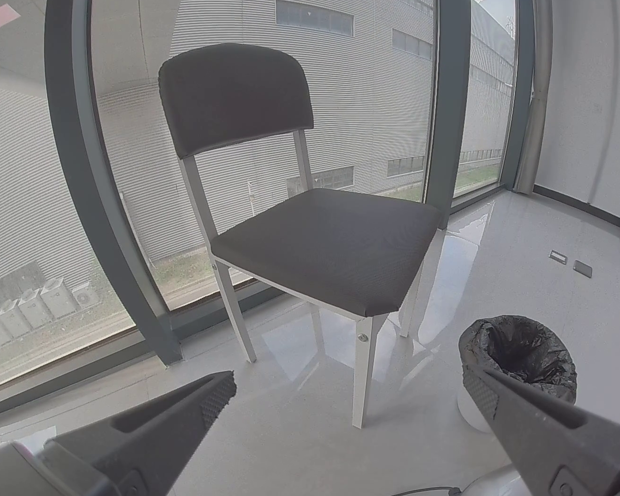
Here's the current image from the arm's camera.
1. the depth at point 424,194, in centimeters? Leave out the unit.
134.6
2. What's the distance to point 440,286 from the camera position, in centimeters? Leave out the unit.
90.9
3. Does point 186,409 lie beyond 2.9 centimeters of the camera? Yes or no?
Yes.
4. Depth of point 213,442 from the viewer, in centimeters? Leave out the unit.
48.9
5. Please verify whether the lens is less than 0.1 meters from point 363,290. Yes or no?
No.
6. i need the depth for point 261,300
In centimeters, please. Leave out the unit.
89.9
